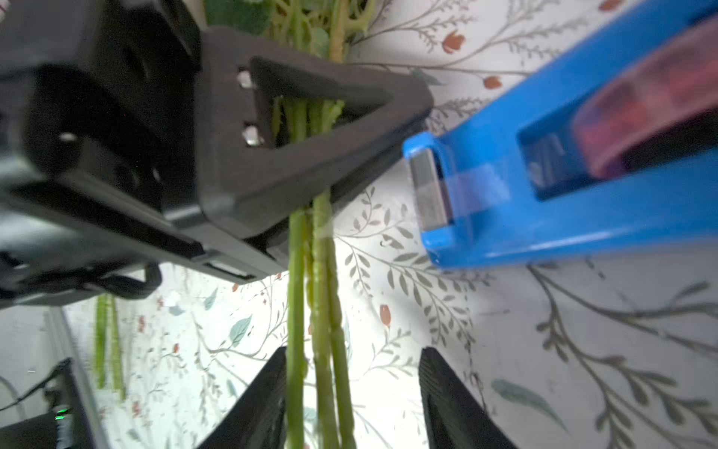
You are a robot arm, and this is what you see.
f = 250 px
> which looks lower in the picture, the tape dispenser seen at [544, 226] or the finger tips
The finger tips
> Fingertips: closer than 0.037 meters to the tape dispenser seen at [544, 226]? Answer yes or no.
No
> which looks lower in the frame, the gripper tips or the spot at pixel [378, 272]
The gripper tips
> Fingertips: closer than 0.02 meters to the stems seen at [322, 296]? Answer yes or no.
No
